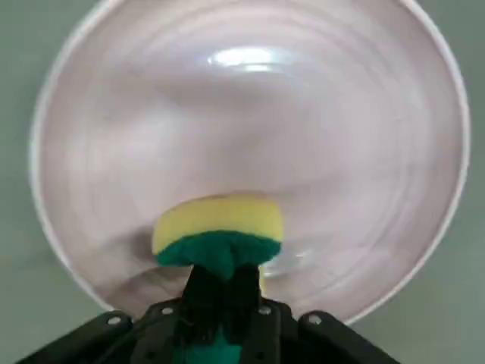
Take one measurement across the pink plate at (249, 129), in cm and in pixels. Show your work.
True size ≈ 19.6 cm
Edge pixels: (30, 161), (467, 161)
Apparent size = 467 - 30 = 437 px
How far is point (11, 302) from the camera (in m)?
0.176
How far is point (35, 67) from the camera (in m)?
0.128
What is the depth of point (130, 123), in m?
0.138
